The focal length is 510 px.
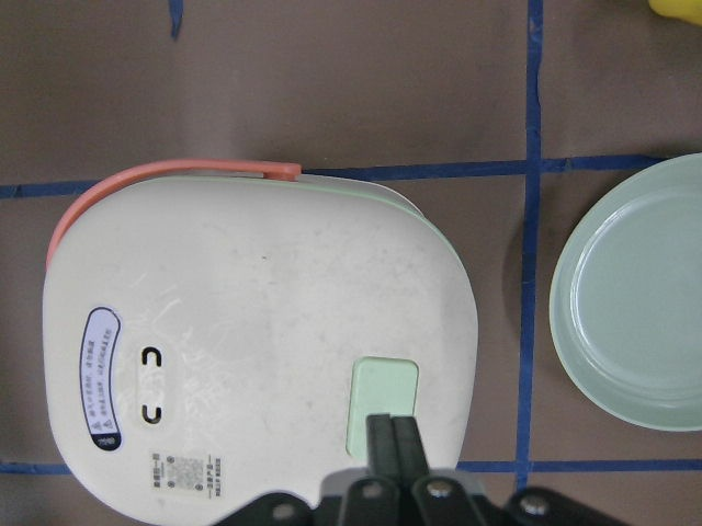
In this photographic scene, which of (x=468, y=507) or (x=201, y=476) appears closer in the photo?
(x=468, y=507)

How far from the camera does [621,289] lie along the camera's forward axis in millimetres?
362

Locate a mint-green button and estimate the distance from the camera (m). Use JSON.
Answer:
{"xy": [383, 399], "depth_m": 0.202}

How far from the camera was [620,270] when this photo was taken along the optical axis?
0.36 m

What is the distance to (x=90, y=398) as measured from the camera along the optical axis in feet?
0.68

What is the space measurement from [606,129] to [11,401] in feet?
1.67

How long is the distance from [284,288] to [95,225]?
0.261 feet

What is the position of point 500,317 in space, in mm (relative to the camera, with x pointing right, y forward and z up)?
(108, 383, -44)

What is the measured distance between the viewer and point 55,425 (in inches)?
8.40

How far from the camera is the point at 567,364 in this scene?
14.29 inches

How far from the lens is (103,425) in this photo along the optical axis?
0.686 feet

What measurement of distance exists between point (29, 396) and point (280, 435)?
32.4cm

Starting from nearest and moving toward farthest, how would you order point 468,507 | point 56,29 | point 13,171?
1. point 468,507
2. point 56,29
3. point 13,171

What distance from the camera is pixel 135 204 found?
20.1cm

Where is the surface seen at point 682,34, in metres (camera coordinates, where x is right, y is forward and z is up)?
(0.215, 0.333, 0.149)

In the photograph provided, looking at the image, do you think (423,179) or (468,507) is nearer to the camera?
(468,507)

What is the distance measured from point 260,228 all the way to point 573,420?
320 millimetres

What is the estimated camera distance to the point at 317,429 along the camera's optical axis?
0.672 ft
